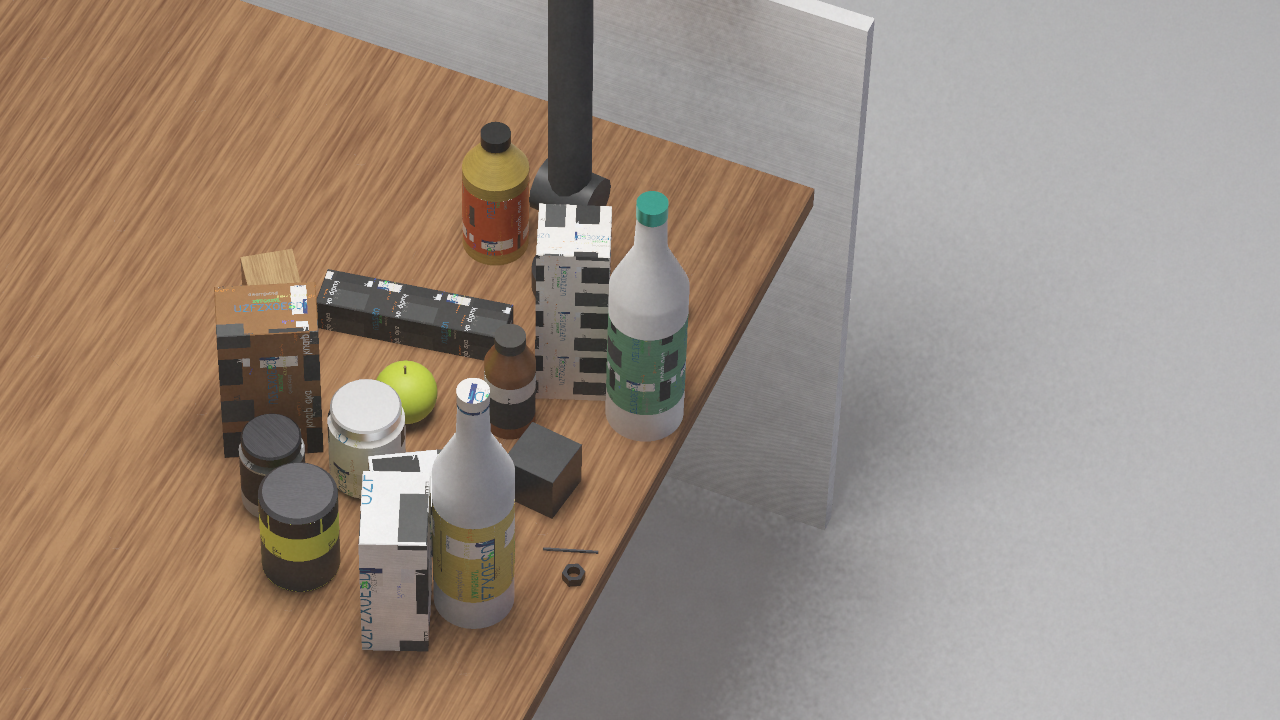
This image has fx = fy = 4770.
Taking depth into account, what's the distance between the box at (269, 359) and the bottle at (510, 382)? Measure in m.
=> 0.23 metres
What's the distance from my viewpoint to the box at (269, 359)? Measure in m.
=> 4.47 metres
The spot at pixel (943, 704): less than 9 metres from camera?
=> yes
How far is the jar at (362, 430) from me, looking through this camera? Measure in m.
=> 4.47 metres
